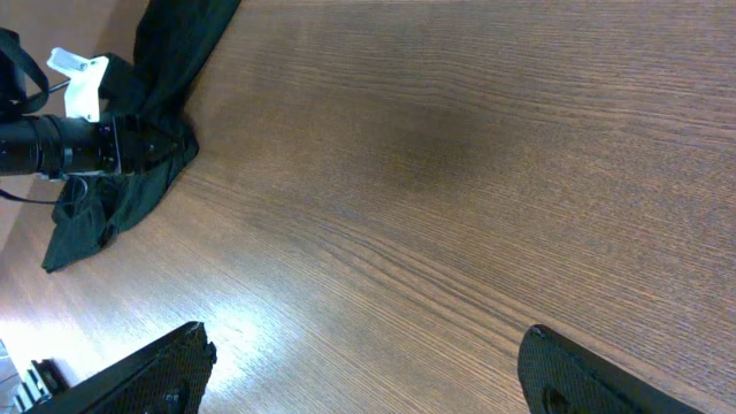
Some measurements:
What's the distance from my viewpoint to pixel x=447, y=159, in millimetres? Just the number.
317

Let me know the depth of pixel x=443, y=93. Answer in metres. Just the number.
0.336

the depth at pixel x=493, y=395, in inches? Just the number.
9.9

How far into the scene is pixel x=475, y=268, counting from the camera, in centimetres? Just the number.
28.1

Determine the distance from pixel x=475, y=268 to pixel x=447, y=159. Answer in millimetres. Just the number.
95

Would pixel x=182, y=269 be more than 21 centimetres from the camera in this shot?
yes

